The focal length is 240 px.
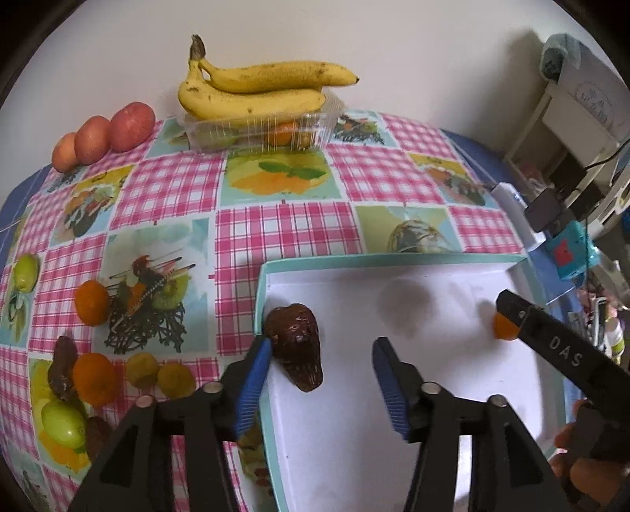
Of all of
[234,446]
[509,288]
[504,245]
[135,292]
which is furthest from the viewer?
[504,245]

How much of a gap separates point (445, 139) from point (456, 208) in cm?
21.7

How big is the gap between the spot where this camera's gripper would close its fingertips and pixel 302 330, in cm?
1.3

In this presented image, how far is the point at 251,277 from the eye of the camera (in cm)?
18.3

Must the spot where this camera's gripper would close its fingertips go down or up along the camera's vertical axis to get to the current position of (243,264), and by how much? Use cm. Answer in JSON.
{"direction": "up", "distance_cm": 4.5}

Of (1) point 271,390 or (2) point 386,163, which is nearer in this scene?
(1) point 271,390

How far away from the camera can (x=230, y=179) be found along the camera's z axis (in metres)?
0.22

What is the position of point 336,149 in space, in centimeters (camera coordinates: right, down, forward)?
(2.3, -16.5, 28.1)

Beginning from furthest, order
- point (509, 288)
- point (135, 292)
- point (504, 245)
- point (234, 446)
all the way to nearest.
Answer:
point (504, 245) > point (509, 288) > point (135, 292) > point (234, 446)

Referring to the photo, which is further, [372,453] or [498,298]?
[498,298]

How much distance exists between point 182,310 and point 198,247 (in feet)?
0.18

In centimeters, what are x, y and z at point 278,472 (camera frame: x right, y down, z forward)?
(-2.3, 11.3, 10.4)

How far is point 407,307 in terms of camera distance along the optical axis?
0.619 feet

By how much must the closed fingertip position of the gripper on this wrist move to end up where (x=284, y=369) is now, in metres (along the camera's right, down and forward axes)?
(-0.023, 0.027, 0.022)

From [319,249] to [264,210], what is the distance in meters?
0.06

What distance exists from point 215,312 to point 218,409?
0.11 m

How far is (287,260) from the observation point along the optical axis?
0.16 meters

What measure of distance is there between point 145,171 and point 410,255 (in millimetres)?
306

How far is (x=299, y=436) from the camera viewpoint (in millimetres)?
133

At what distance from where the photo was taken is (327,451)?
0.429 ft

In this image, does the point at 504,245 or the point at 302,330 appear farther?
the point at 504,245

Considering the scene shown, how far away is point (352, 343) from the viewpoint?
6.65 inches

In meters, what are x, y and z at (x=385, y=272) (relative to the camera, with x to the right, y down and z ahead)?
(0.054, -0.004, 0.191)

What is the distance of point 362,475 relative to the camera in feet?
0.41

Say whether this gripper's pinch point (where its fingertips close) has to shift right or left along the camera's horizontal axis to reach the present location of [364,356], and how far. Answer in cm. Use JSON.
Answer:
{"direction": "right", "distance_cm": 3.3}

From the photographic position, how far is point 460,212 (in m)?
0.25

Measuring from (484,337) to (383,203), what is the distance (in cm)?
16.8
